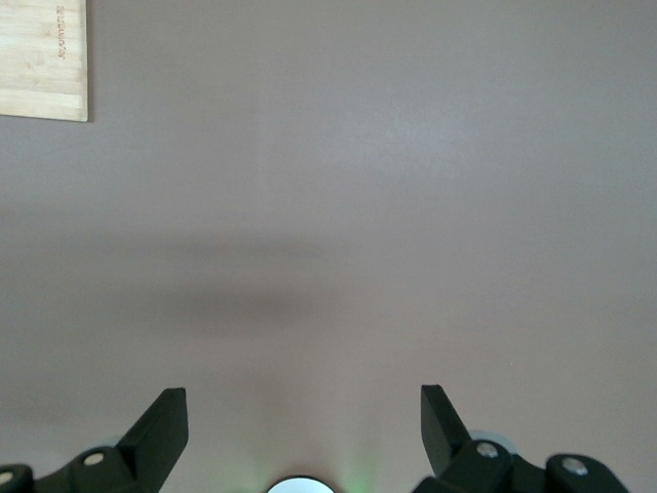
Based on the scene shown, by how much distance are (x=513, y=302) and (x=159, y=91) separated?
0.640 meters

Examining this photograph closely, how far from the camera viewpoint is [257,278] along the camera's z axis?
25.22 inches

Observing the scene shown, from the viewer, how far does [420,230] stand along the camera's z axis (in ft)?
2.037

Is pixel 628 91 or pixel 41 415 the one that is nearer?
pixel 628 91

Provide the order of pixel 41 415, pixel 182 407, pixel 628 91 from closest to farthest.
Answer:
pixel 182 407 < pixel 628 91 < pixel 41 415

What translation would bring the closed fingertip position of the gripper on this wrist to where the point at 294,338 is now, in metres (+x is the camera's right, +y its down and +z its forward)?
(-0.050, 0.090, 0.494)

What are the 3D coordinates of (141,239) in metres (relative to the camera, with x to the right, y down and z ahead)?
(-0.304, -0.013, 0.633)

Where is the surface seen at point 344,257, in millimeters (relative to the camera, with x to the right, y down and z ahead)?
(21, 14, 631)

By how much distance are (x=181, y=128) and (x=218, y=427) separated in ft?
1.656

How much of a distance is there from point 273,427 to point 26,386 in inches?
17.18

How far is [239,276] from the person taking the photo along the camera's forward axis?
2.102 ft

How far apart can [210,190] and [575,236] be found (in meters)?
0.574

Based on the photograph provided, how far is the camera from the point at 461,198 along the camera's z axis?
0.611 meters

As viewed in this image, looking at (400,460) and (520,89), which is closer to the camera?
(520,89)

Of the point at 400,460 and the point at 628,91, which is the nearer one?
the point at 628,91

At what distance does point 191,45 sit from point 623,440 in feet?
3.124

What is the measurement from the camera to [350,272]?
0.636m

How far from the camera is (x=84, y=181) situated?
0.617m

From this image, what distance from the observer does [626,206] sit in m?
0.608

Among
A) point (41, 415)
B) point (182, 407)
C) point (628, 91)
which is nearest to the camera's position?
point (182, 407)

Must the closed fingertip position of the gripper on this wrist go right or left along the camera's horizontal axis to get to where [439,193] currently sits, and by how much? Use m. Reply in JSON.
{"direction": "right", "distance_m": 0.178}

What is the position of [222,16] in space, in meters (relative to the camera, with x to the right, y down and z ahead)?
(-0.158, -0.335, 0.570)

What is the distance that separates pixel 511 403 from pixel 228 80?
0.693 m

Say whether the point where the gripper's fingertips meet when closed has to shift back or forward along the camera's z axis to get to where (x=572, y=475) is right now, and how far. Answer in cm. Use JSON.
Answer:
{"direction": "back", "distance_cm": 7.2}

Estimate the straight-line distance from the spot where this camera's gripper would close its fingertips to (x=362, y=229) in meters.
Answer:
0.471

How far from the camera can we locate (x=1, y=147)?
0.610 metres

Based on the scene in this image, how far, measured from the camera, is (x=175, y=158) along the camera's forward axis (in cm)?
60.8
